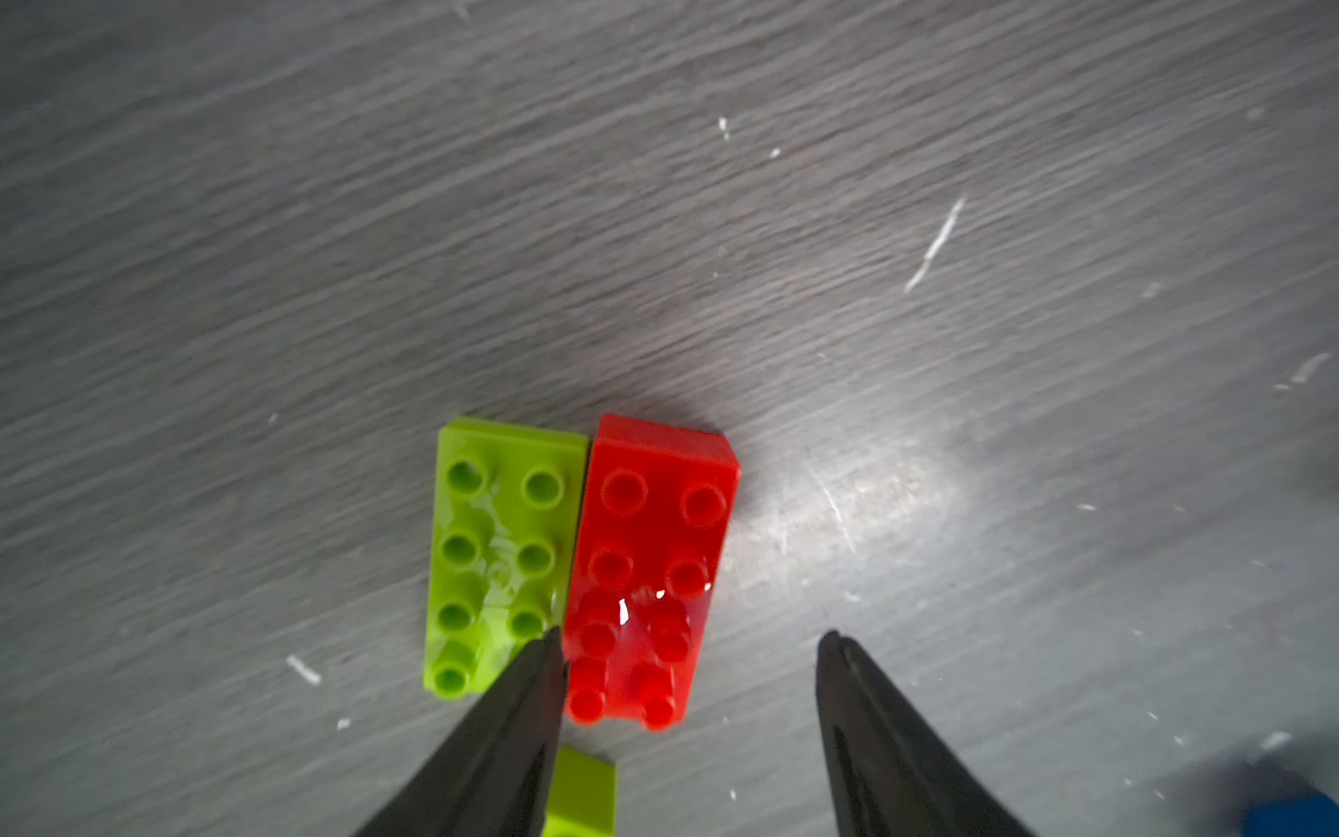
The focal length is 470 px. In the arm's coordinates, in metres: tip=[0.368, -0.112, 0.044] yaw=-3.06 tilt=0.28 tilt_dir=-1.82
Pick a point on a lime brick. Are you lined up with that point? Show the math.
Lime brick: pixel (501, 550)
Where the gripper would land: (680, 645)
Offset right in the picture ~ -0.039 m
Offset up in the picture ~ 0.018 m
Picture right, in the arm's axes = (cos(yaw), sin(yaw)) = (cos(-3.06), sin(-3.06)) = (-0.997, -0.082)
Picture up, in the arm's axes = (-sin(yaw), cos(yaw)) = (0.082, -0.997)
Move = offset right * picture right + offset up * picture up = -0.039 * (-0.997, -0.082) + 0.018 * (0.082, -0.997) = (0.040, -0.015) m
Target = tip + move = (0.368, -0.112) + (0.040, -0.015) = (0.408, -0.127) m
Length of the move = sqrt(0.040**2 + (-0.015)**2) = 0.043 m
Lined up (within 0.02 m)? 0.043 >= 0.02, so no
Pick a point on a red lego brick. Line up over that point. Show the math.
Red lego brick: pixel (653, 566)
Where the gripper would land: (680, 645)
Offset right in the picture ~ -0.006 m
Offset up in the picture ~ 0.018 m
Picture right, in the arm's axes = (cos(yaw), sin(yaw)) = (cos(-3.06), sin(-3.06)) = (-0.997, -0.082)
Picture up, in the arm's axes = (-sin(yaw), cos(yaw)) = (0.082, -0.997)
Move = offset right * picture right + offset up * picture up = -0.006 * (-0.997, -0.082) + 0.018 * (0.082, -0.997) = (0.007, -0.017) m
Target = tip + move = (0.368, -0.112) + (0.007, -0.017) = (0.375, -0.129) m
Length of the move = sqrt(0.007**2 + (-0.017)**2) = 0.018 m
Lined up before the move (within 0.02 m)? 0.018 < 0.02, so yes
